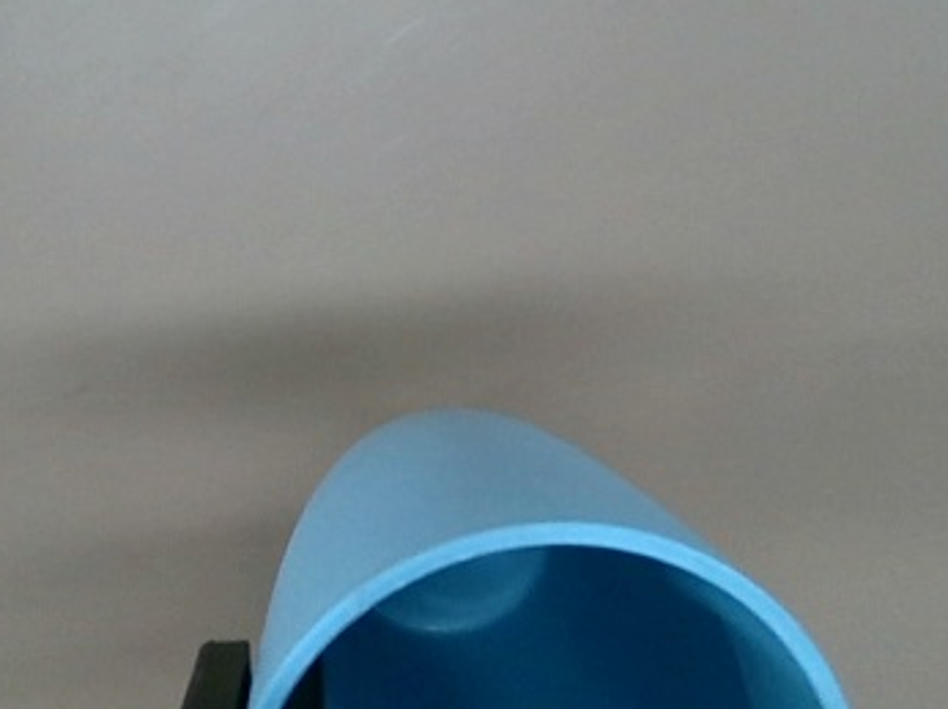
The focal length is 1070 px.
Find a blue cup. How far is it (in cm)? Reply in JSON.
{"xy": [513, 622], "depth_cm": 22.1}
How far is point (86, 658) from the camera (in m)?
0.34
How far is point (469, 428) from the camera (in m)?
0.22
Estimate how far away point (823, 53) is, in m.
0.31
